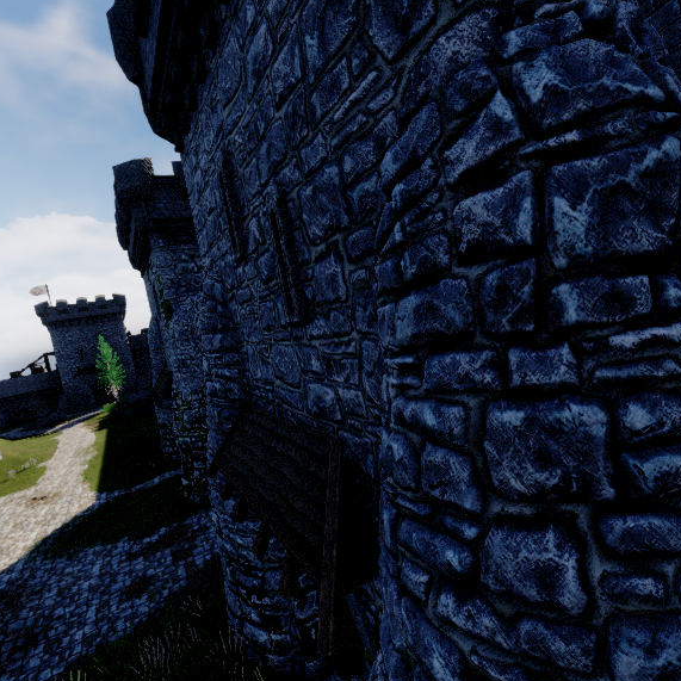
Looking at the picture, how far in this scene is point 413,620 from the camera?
3171mm

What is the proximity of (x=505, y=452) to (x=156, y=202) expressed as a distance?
21.0 meters

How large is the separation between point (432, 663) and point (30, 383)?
74.8 m

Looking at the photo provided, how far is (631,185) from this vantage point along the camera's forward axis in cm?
208

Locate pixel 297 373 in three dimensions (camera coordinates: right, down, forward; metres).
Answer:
(-0.71, 0.56, 6.34)

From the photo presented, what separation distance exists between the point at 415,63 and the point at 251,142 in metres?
3.84

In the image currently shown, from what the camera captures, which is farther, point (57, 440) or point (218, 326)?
point (57, 440)

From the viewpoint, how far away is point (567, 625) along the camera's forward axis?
2.30 metres

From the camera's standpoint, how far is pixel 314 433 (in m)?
5.71

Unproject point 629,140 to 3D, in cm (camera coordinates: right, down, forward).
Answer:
(159, -111, 210)

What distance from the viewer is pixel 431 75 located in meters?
2.91

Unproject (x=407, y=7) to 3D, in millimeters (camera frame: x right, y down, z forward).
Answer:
(522, -2598, 2981)

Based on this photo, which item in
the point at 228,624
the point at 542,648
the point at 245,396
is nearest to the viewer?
the point at 542,648

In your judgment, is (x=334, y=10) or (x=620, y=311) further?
(x=334, y=10)

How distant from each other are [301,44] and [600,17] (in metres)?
3.18

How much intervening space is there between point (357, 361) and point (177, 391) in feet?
57.4

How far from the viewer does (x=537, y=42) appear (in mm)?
2410

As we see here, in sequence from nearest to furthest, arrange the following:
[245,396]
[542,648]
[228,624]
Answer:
[542,648], [245,396], [228,624]

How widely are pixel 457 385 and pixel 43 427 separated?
59.9m

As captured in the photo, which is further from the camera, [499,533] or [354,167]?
[354,167]

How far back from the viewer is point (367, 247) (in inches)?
158

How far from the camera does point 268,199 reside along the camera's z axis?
5688mm

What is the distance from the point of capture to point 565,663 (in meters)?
2.27
